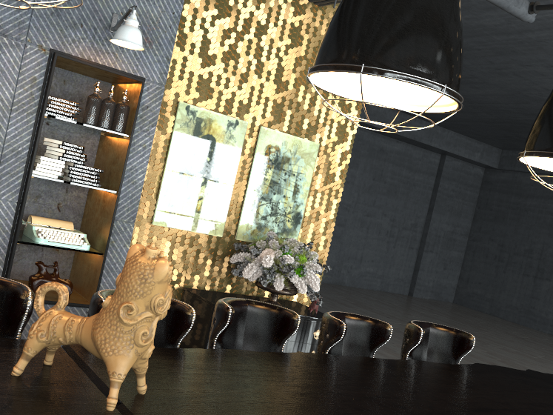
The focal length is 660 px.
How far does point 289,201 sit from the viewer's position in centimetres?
636

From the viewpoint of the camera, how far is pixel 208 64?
18.7ft

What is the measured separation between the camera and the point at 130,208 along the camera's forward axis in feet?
17.0

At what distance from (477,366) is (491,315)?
45.7 ft

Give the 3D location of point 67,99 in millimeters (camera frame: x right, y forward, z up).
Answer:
(-1720, 5356, 887)

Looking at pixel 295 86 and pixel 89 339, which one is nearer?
pixel 89 339

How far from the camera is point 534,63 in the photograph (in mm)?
9351

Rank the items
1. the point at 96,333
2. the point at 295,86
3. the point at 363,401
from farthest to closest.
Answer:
the point at 295,86 → the point at 363,401 → the point at 96,333

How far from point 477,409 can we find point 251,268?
282 centimetres

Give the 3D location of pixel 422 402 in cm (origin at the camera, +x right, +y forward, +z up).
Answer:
(66, 299, -88)

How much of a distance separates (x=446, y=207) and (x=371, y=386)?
15.2 metres

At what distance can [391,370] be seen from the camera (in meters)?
3.51

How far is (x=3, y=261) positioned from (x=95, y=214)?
0.89 meters

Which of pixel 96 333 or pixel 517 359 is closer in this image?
pixel 96 333

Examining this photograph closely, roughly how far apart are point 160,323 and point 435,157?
1520 cm

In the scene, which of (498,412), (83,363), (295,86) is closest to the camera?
(83,363)

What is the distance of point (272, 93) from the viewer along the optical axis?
6.11m

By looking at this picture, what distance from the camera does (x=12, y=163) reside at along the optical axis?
4.61 metres

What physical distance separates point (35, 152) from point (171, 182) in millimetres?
1287

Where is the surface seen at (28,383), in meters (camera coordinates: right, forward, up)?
(-0.79, 2.05, -0.56)

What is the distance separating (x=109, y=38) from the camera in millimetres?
4895

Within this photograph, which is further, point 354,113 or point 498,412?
point 354,113

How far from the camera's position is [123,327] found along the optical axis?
2030 mm
